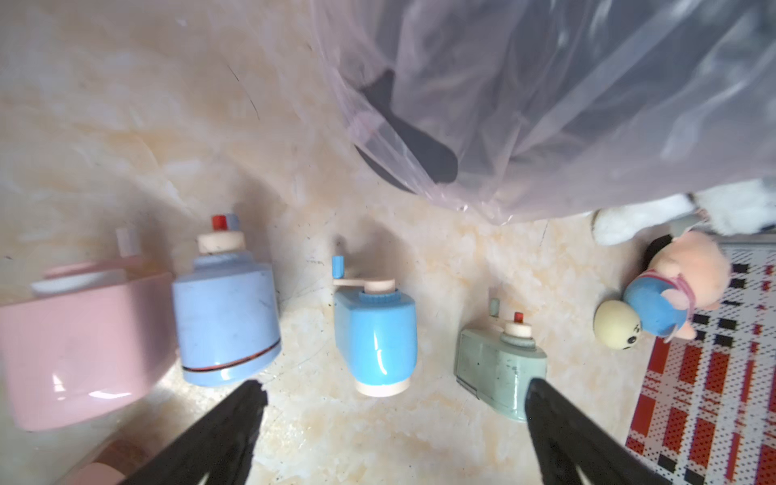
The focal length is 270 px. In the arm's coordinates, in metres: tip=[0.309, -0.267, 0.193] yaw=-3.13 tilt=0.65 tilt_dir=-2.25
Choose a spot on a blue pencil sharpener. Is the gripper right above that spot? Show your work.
Blue pencil sharpener: at (376, 319)
Where the gripper would land: (309, 299)
Gap right in the picture ≈ 0.035 m
Gap up in the picture ≈ -0.002 m
Picture right, in the arm's axes = (cos(yaw), sin(yaw)) = (cos(-3.13), sin(-3.13)) = (-1.000, -0.012)
Picture up, in the arm's axes = (-sin(yaw), cos(yaw)) = (0.012, -1.000)
Move = gap right × picture right + gap up × picture up = 0.035 × (-1.000, -0.012) + (-0.002) × (0.012, -1.000) = (-0.035, 0.002) m
Target = tip + move = (0.309, -0.267) + (-0.035, 0.002) = (0.274, -0.265) m
Distance to move = √((-0.035)² + 0.002²) = 0.035 m
Lined up (within 0.02 m)? 0.035 ≥ 0.02, so no
